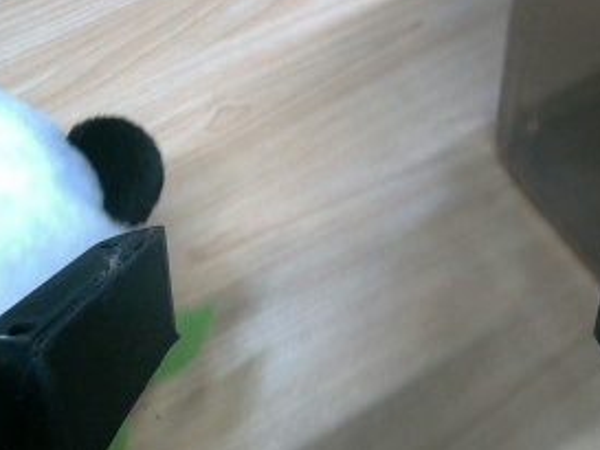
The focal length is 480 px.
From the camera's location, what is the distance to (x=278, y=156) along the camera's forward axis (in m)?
0.201

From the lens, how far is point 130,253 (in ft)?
0.284

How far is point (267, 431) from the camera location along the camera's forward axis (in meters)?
0.149

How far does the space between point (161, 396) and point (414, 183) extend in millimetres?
118

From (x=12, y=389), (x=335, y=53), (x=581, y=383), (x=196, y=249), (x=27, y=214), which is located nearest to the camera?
(x=12, y=389)

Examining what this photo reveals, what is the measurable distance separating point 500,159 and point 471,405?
94 millimetres

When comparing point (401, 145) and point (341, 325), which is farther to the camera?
point (401, 145)

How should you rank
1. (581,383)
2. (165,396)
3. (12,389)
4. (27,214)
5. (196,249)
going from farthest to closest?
(196,249) > (165,396) > (581,383) > (27,214) > (12,389)

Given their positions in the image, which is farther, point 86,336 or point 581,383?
point 581,383

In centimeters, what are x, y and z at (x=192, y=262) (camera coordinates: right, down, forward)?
(-4.0, 1.4, 18.3)

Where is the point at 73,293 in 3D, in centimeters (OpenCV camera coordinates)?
(-3.4, 1.0, 7.4)

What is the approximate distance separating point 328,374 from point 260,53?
0.155 meters

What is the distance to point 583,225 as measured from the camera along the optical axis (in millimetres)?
161

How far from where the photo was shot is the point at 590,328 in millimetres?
146

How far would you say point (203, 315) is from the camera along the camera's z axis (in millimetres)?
171

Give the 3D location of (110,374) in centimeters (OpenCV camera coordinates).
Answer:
(-2.9, 2.3, 7.7)

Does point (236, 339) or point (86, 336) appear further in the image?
point (236, 339)

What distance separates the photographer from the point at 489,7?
223mm

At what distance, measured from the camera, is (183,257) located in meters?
0.185

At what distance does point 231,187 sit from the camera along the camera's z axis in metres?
0.197

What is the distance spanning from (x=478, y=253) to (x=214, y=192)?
10.5 centimetres

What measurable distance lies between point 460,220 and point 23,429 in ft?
0.479
